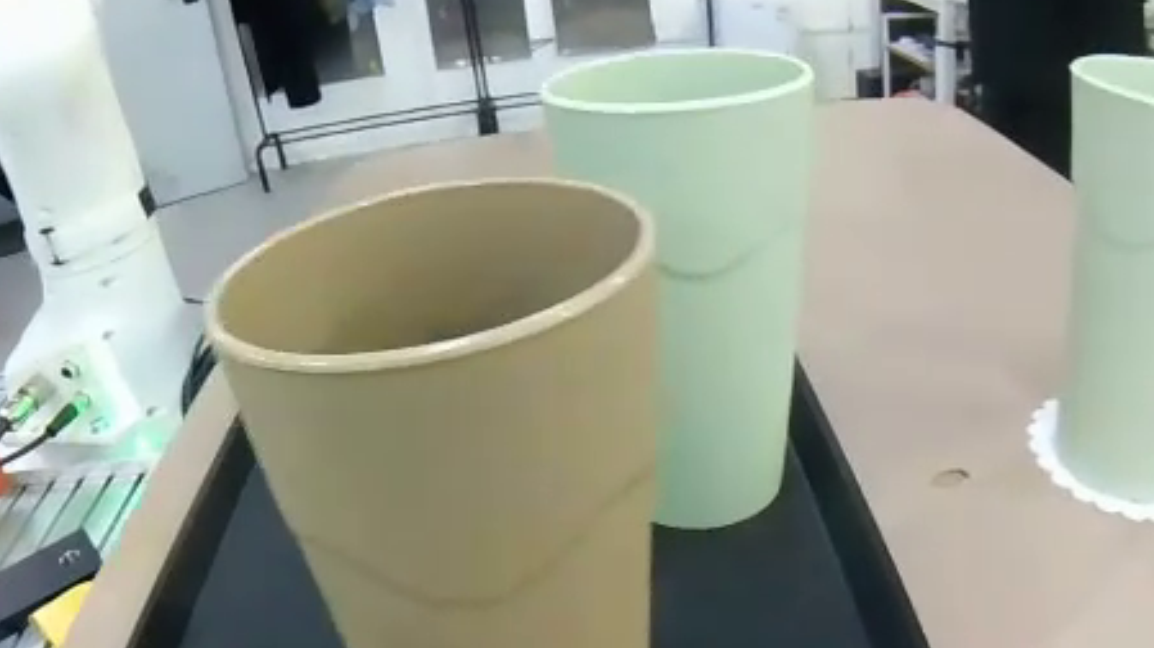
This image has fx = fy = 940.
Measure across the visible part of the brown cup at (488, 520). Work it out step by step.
Physical size ≈ 7.1 cm
Edge pixels: (289, 520), (648, 520)
Size in pixels = 648 − 289 = 359 px
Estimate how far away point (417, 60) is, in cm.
388.1
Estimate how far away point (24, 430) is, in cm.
69.7
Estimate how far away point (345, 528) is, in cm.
16.5
